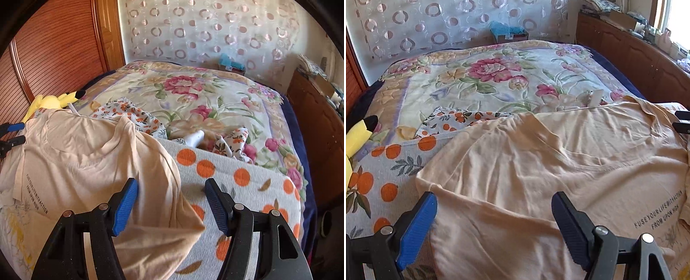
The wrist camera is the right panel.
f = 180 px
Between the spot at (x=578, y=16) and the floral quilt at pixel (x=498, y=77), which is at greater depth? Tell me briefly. The spot at (x=578, y=16), it's more distant.
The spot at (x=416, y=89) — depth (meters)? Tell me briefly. 0.615 m from the camera.
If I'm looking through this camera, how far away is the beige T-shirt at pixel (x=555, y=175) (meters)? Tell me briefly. Around 0.143 m.
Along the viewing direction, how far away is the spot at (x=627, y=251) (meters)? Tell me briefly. Approximately 0.057 m.
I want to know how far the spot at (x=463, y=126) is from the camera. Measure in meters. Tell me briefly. That's 0.500 m.
